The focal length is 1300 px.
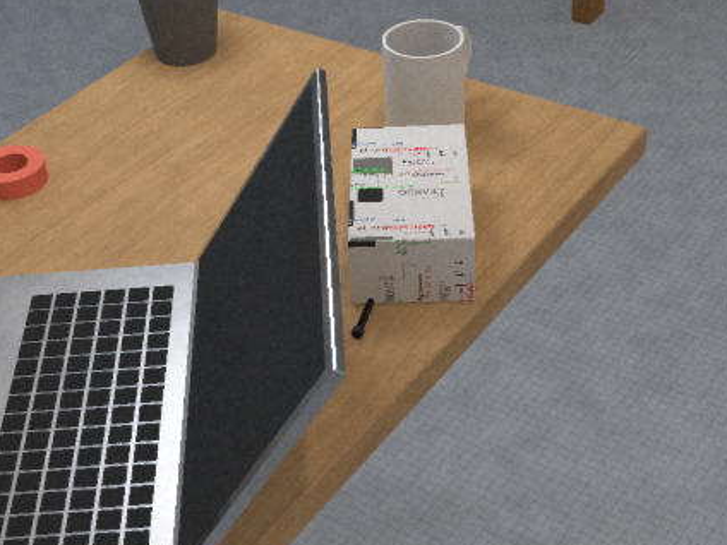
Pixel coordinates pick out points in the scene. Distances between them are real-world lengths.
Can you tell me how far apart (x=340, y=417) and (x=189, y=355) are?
0.122 meters

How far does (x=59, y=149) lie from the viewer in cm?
119.7

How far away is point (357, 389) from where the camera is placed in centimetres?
92.2

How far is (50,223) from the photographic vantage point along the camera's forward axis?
1.104 m

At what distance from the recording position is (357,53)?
1.313m

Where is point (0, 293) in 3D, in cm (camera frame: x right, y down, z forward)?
(-28.4, 1.7, 101.0)

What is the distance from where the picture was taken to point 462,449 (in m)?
2.127

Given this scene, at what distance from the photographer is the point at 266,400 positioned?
748 millimetres

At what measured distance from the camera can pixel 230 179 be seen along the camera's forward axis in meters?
1.144

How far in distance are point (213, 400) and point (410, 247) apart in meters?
0.207

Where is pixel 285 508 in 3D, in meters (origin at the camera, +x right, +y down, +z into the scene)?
(-0.050, 0.152, 0.838)

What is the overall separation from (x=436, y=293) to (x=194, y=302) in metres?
0.184

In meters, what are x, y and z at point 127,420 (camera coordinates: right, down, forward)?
(-0.162, 0.102, 0.890)

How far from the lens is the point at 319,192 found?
31.95 inches

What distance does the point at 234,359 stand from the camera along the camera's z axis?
0.835 m
